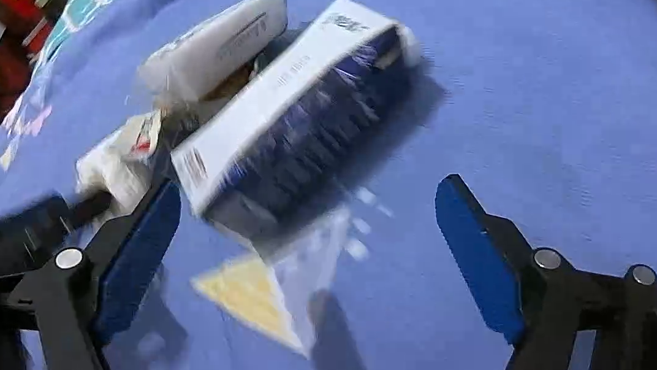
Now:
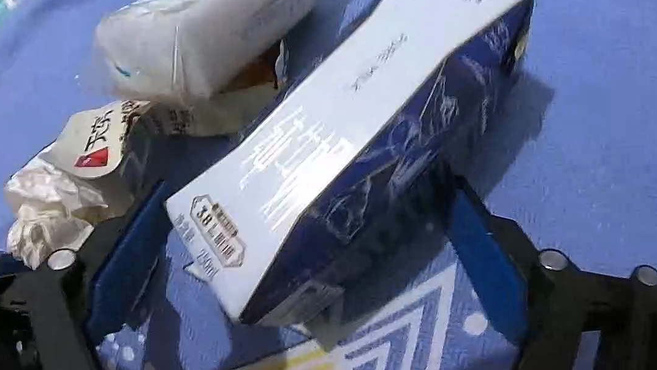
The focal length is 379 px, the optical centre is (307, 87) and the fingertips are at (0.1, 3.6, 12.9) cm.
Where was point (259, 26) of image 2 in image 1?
[232, 51]
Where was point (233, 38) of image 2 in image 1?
[212, 61]
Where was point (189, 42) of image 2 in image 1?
[177, 69]
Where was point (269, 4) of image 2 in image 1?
[236, 36]
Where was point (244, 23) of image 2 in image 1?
[218, 50]
